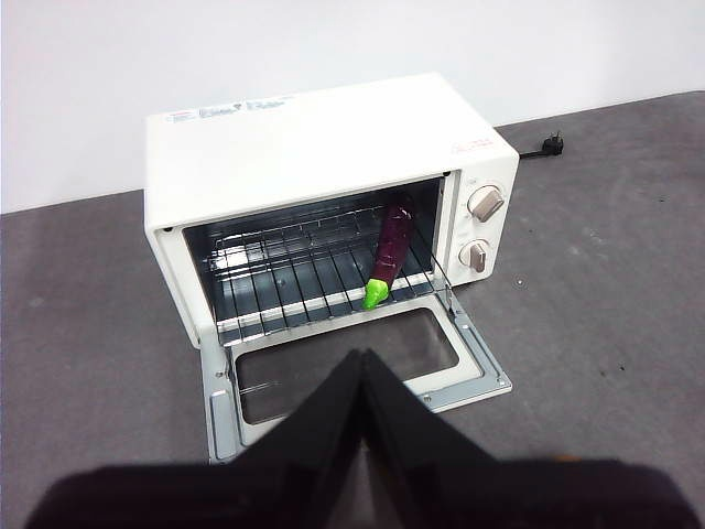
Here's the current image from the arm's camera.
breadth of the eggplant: 31 millimetres
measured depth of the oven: 450 millimetres
